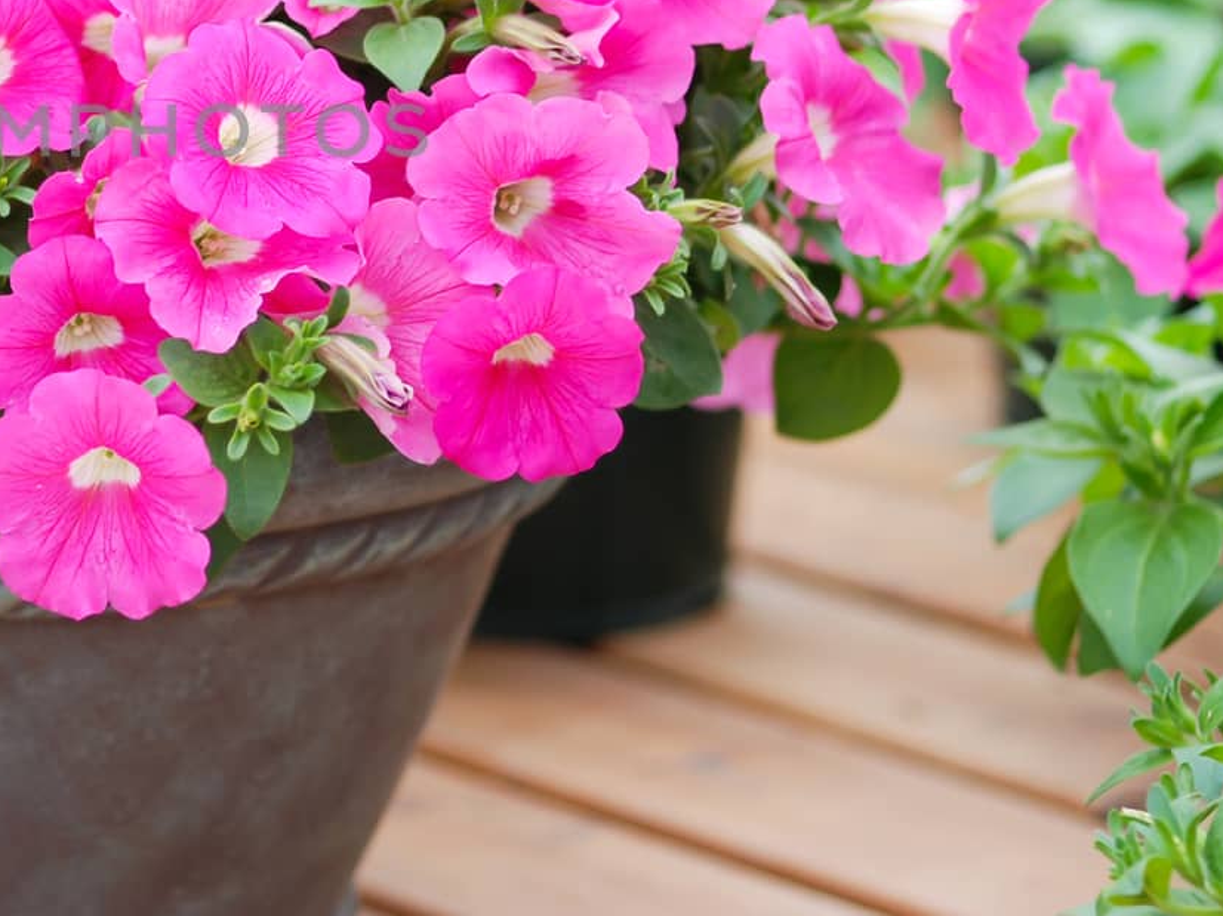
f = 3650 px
1. Give me the depth of the black plastic pot at (x=625, y=536). I need it in cm.
105.8 centimeters
